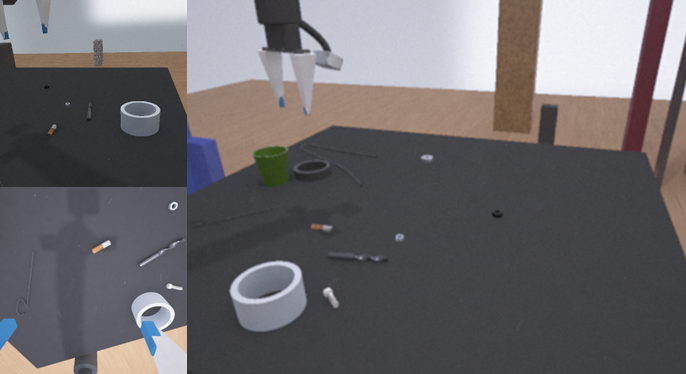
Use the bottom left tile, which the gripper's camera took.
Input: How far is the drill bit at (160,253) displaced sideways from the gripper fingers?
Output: right by 0.158 metres
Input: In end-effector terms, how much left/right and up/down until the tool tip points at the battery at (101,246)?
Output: right by 0.025 metres and up by 0.008 metres
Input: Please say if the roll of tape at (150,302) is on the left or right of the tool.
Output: right
